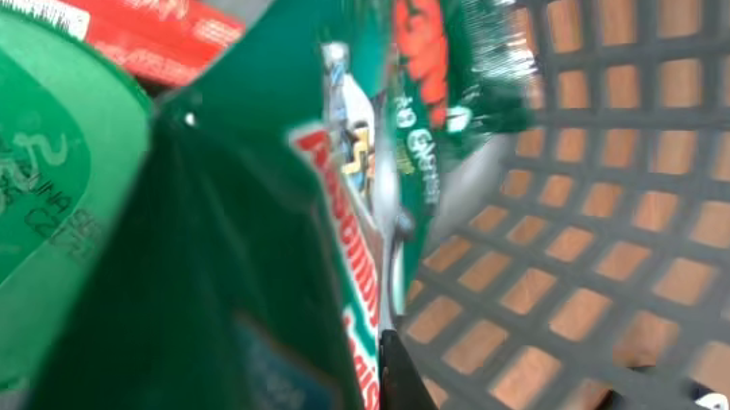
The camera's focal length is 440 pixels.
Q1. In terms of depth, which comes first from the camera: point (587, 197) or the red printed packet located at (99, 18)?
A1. The red printed packet located at (99, 18)

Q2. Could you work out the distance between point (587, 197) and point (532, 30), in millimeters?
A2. About 88 mm

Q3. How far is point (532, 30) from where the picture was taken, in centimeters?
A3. About 22.1 cm

